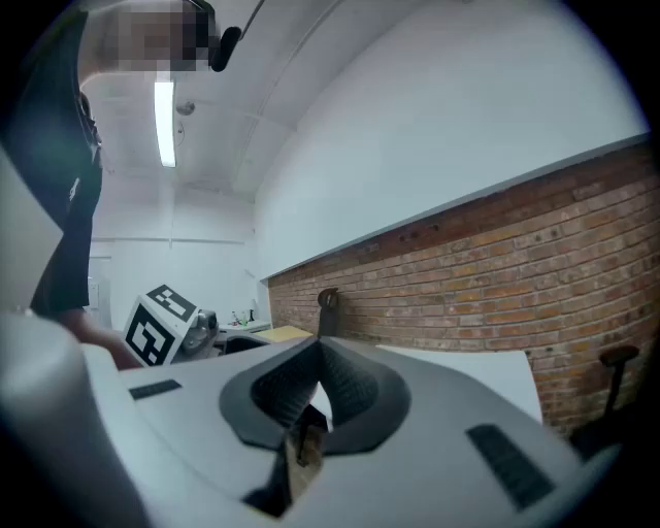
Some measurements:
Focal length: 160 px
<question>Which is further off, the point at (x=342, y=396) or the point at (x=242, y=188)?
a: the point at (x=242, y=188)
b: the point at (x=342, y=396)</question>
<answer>a</answer>
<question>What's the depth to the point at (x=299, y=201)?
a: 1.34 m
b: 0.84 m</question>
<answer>a</answer>
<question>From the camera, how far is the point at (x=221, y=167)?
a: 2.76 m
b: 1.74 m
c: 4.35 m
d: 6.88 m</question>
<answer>b</answer>
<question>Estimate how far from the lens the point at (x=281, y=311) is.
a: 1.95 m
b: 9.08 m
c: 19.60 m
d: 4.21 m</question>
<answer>a</answer>
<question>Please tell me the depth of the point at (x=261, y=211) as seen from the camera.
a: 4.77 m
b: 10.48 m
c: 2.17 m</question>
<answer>c</answer>
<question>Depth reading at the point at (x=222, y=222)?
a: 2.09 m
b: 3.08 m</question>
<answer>a</answer>
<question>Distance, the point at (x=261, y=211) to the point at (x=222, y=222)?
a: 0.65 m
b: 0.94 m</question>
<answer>a</answer>
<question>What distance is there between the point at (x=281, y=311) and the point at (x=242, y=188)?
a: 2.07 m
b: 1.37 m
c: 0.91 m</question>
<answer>a</answer>
